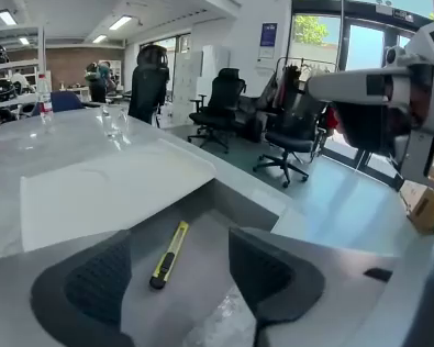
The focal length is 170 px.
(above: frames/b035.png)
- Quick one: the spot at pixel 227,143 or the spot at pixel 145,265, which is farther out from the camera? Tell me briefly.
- Farther: the spot at pixel 227,143
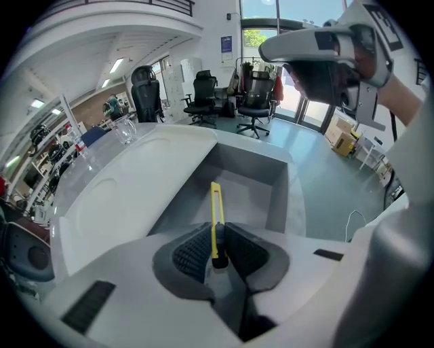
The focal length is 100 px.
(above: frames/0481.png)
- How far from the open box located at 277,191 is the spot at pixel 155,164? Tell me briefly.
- Somewhere around 0.16m.
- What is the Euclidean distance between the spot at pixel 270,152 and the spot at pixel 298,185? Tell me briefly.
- Approximately 0.16m.
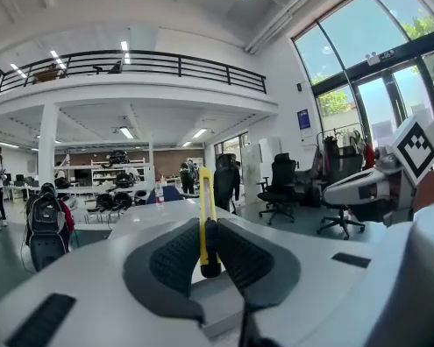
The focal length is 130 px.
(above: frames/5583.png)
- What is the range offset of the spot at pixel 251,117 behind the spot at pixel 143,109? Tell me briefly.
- Roughly 1.38m farther from the camera.
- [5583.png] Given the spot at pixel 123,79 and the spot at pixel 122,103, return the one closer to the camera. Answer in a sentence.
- The spot at pixel 123,79 is nearer.
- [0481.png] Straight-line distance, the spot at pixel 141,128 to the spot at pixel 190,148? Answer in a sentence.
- They're about 0.51m apart.
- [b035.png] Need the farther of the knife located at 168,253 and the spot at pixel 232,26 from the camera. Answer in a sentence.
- The spot at pixel 232,26 is deeper.
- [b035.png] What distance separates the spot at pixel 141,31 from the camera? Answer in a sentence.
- I'd estimate 3.59m.
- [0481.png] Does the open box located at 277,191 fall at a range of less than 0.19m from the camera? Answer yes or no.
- yes
